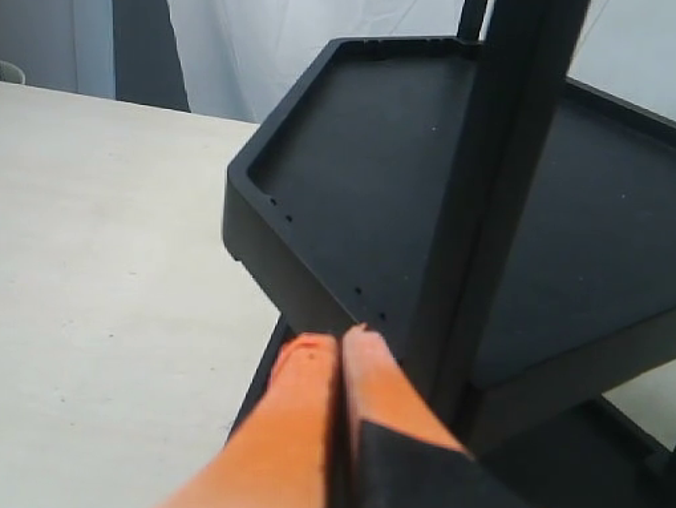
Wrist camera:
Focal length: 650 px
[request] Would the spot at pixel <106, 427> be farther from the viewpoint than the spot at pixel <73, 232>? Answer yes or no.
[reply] No.
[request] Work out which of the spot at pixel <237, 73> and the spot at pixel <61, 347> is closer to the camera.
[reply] spot at pixel <61, 347>
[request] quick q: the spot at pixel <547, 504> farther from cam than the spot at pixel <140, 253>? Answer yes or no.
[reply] No.
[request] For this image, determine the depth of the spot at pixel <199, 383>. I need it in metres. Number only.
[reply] 0.375
